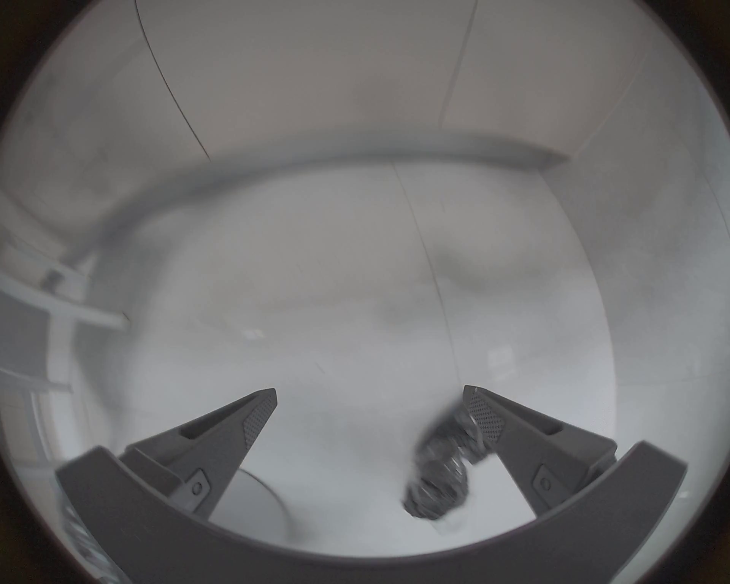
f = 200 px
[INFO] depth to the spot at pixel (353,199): 32.2 centimetres
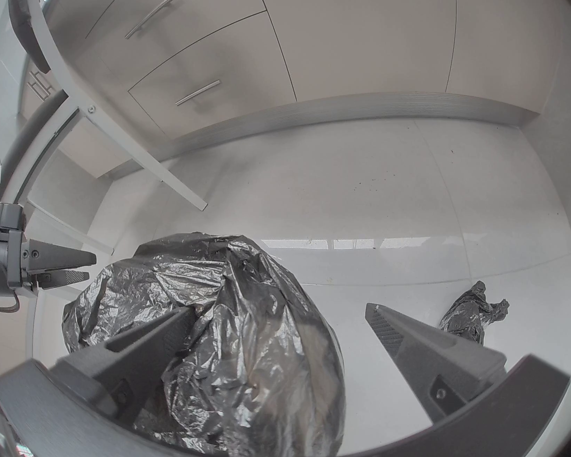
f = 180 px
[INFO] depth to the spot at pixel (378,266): 29.9 centimetres
